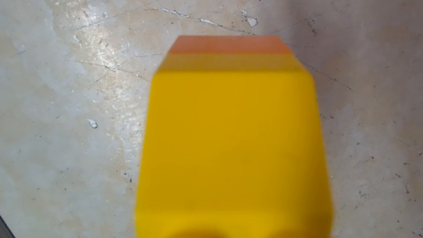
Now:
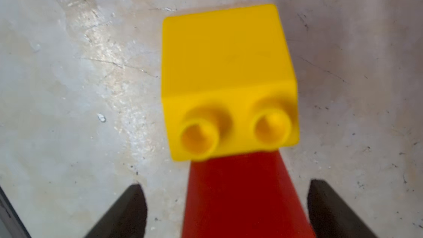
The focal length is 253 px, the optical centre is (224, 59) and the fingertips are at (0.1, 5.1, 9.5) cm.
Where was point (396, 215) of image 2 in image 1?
[396, 224]
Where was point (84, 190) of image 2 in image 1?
[74, 197]
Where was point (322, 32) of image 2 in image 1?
[330, 37]
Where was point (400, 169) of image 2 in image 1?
[403, 179]
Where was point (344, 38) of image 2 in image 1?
[353, 45]
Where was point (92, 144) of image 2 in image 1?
[83, 150]
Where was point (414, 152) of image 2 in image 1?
[418, 162]
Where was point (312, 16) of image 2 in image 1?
[320, 20]
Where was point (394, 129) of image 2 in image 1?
[400, 140]
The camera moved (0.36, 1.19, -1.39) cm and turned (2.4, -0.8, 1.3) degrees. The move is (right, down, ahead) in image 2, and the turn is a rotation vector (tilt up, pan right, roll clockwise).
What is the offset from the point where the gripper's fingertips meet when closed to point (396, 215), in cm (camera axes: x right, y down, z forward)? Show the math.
Match in image 1: (396, 224)
Lens distortion: small
With the camera's turn undone = (396, 224) rotated by (-2.4, 0.8, -1.3) degrees = (410, 237)
Disparity in y = 237 - 215 = 22 px
Pixels from centre = 237 - 59 = 178 px
Depth = (focal length · move down - pixels from centre · move ahead) / disparity = (253 · 1.19 - 178 · (-1.39)) / 22 = (301.07 - (-247.42)) / 22 = 548.49 / 22 = 24.9 cm
Right of the camera ≈ 16.9 cm
Down from the camera ≈ 14.3 cm
From the fingertips = (right, down, depth) - fingertips = (16.9, 14.3, 24.9) - (0.1, 5.1, 9.5) = (16.8, 9.2, 15.4) cm
Would closing now pinch that exact spot? no
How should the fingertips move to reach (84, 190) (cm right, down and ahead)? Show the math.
Match in image 1: (74, 197)
Lens distortion: small
With the camera's turn undone = (74, 197) rotated by (-2.4, 0.8, -1.3) degrees = (78, 213)
Disparity in y = 213 - 190 = 23 px
Pixels from centre = 213 - 59 = 154 px
Depth = (focal length · move down - pixels from centre · move ahead) / disparity = (253 · 1.19 - 154 · (-1.39)) / 23 = (301.07 - (-214.06)) / 23 = 515.13 / 23 = 22.4 cm
Right of the camera ≈ -12.5 cm
Down from the camera ≈ 10.8 cm
From the fingertips = (right, down, depth) - fingertips = (-12.5, 10.8, 22.4) - (0.1, 5.1, 9.5) = (-12.6, 5.7, 12.9) cm
Would closing now pinch that exact spot? no
